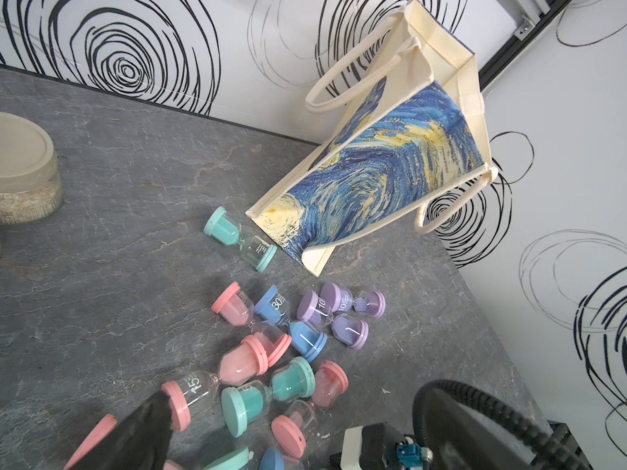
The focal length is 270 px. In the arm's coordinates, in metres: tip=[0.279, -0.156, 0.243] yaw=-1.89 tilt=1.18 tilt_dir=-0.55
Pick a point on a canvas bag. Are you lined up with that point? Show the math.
Canvas bag: pixel (408, 147)
Where the gripper would land if it went straight down: (174, 441)
Gap right in the picture ≈ 0.163 m
Gap up in the picture ≈ 0.274 m
Picture right, in the arm's axes = (cos(yaw), sin(yaw)) = (cos(-1.89), sin(-1.89)) = (-0.314, -0.949)
Picture up, in the arm's axes = (-sin(yaw), cos(yaw)) = (0.949, -0.314)
Move = gap right × picture right + gap up × picture up = 0.163 × (-0.314, -0.949) + 0.274 × (0.949, -0.314) = (0.209, -0.241) m
New position = tip + move = (0.279, -0.156) + (0.209, -0.241) = (0.488, -0.397) m
Length of the move = √(0.209² + (-0.241)²) = 0.319 m
Lined up (within 0.02 m)? 0.319 ≥ 0.02, so no
